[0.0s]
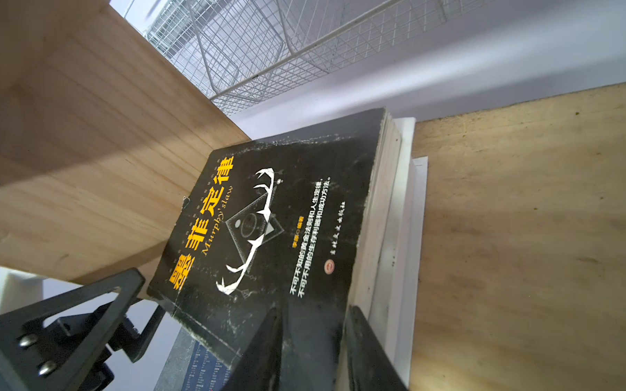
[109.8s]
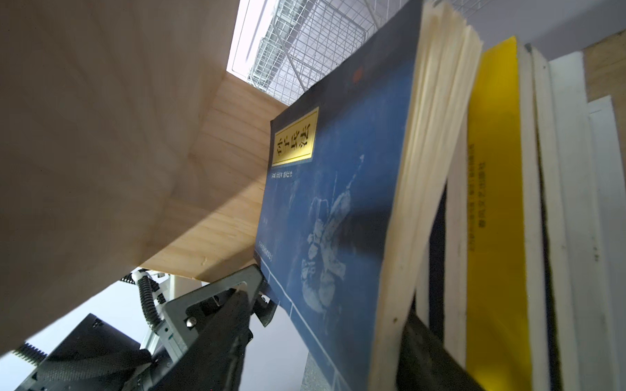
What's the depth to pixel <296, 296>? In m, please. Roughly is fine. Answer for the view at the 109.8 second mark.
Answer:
0.13 meters
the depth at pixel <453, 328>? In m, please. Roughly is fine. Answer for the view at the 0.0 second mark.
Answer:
0.13 meters
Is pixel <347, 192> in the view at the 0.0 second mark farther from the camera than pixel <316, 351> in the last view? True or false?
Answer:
True
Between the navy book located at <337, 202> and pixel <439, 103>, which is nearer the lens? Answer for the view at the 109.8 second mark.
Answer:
Pixel <439, 103>
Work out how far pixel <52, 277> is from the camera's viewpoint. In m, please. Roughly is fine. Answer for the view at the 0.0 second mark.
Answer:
0.17 meters
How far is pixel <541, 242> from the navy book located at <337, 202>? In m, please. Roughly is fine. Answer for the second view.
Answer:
0.09 meters
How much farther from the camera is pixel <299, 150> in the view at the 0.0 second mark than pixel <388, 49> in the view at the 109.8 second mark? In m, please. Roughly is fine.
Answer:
0.08 meters
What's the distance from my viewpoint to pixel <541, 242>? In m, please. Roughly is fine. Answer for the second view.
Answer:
0.10 meters
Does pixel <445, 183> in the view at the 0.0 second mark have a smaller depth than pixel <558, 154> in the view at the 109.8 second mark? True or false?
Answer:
False
